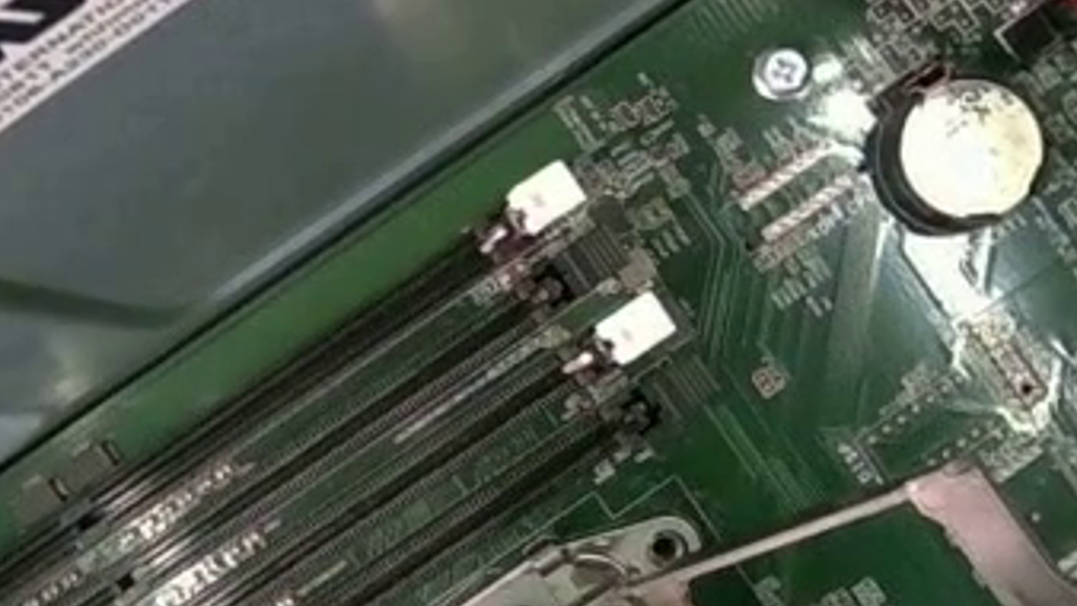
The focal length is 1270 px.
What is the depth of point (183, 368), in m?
0.182
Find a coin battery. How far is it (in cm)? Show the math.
Location: (967, 148)
Opposite edges: (871, 181), (1038, 119)
Span in the image = sqrt((1038 - 871)^2 + (181 - 119)^2) = 178 px
Actual span ≈ 2.4 cm
Distance = focal length * actual span / span in the image = 1270 * 2.4 / 178 = 17.1 cm
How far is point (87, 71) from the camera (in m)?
0.082
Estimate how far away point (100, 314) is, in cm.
14.5
